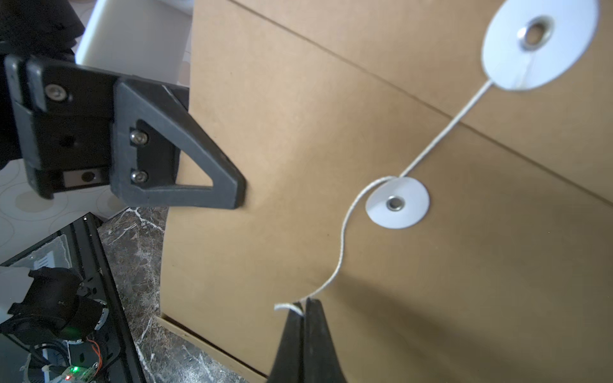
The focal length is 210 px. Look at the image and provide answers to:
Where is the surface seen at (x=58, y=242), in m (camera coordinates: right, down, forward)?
(-0.628, 0.124, 0.544)

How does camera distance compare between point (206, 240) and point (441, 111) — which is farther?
point (206, 240)

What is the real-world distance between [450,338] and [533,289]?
41 millimetres

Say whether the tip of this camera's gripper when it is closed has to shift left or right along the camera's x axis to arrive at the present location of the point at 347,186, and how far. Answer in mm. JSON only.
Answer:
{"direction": "right", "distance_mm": 18}

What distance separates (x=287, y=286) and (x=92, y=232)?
2.268ft

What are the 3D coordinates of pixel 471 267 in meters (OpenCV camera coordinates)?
(0.069, 0.030, 0.089)

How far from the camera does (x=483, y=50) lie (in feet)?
0.208

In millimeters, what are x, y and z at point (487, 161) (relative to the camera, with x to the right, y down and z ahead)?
(65, -10, 76)

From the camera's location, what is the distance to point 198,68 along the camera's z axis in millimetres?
98

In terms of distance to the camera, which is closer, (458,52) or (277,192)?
(458,52)

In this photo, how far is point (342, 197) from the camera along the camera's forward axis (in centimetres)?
9.6

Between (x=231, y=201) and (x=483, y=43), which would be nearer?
(x=483, y=43)

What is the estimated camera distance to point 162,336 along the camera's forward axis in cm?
39.7

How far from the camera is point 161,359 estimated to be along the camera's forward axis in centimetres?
37.5

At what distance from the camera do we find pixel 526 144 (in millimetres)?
71

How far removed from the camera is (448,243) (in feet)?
0.292

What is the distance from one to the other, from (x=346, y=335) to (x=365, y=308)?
24 mm

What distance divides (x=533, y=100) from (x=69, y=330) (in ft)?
1.956

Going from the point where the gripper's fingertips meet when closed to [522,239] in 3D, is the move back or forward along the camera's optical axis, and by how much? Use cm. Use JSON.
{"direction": "back", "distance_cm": 1.7}

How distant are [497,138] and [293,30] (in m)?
0.078

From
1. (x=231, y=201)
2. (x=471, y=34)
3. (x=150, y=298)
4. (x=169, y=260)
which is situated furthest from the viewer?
(x=150, y=298)

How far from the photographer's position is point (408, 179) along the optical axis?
8.4 centimetres

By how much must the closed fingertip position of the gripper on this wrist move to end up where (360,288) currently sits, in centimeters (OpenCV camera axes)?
(2.8, -0.4, 1.5)

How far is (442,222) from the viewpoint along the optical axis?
87mm

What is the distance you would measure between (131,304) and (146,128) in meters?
0.491

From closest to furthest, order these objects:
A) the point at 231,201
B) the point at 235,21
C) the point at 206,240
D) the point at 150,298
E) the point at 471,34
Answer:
1. the point at 471,34
2. the point at 235,21
3. the point at 231,201
4. the point at 206,240
5. the point at 150,298

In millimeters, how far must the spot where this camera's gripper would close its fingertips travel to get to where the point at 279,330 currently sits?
71
